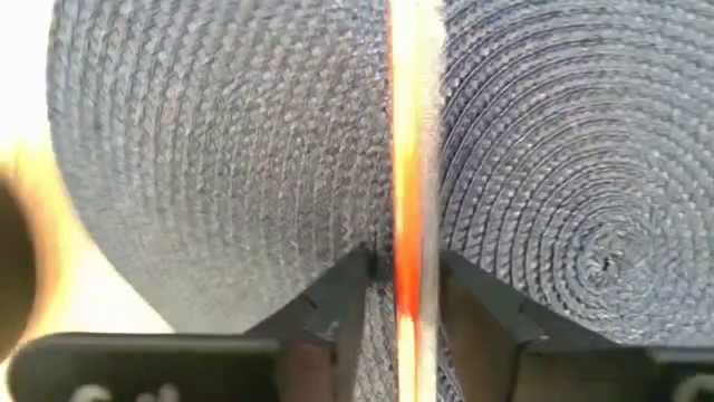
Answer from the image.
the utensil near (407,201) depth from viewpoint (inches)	3.8
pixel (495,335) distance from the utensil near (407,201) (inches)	1.7
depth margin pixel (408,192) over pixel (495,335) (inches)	1.3
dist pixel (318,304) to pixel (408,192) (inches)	1.6
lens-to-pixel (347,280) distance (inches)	3.3
